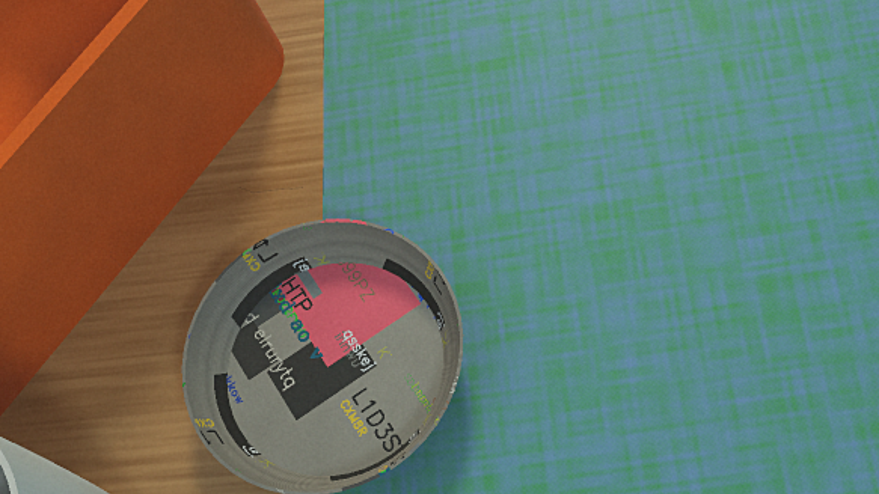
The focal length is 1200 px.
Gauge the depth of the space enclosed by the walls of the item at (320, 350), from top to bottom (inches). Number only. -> 0.6
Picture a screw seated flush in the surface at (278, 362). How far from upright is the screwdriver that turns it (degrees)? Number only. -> 0
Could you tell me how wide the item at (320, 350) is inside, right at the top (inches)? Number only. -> 3.3
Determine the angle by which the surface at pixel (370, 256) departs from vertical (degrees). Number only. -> 33
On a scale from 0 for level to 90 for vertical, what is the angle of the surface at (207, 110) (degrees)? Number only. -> 90
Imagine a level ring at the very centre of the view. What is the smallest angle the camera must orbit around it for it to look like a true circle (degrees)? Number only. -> 27
